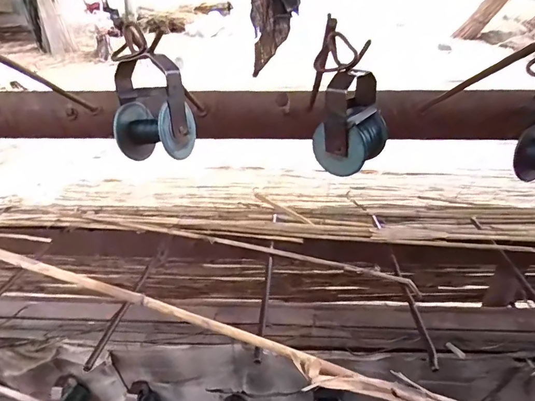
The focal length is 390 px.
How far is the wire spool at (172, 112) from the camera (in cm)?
29.4
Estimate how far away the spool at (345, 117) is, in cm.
30.9
